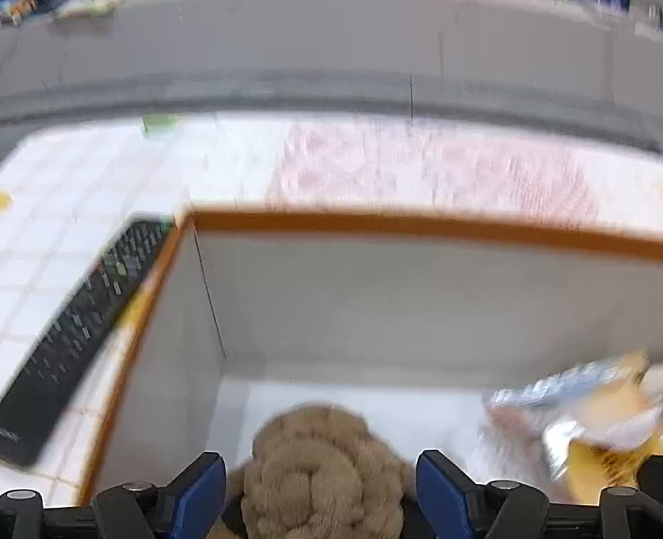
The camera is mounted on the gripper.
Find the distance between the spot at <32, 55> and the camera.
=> 164.8 cm.
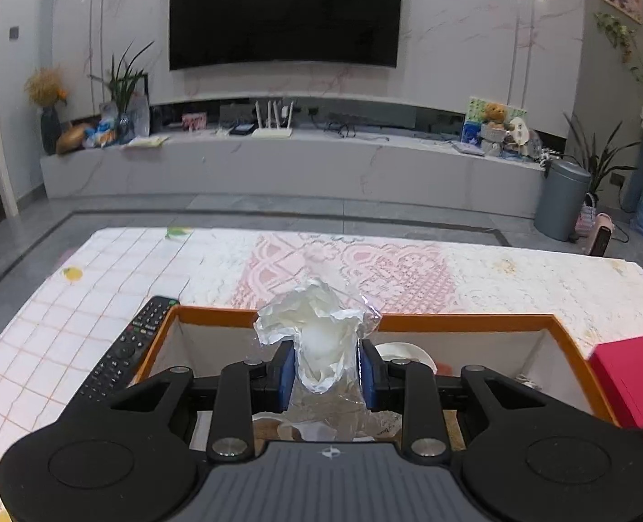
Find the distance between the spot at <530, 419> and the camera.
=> 6.1 cm.
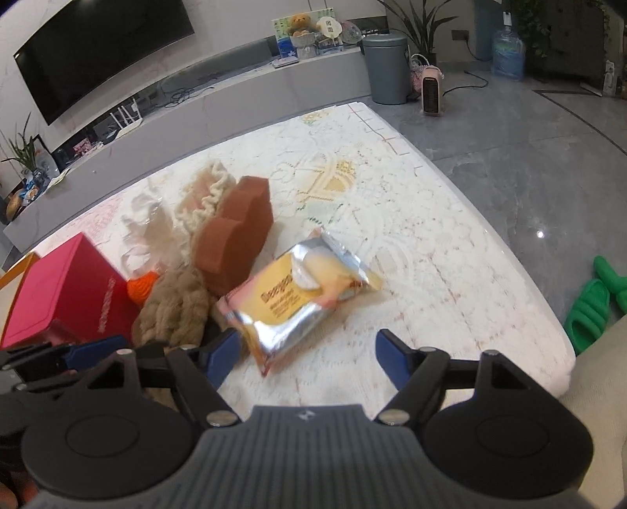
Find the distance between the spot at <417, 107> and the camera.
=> 130.5 cm.
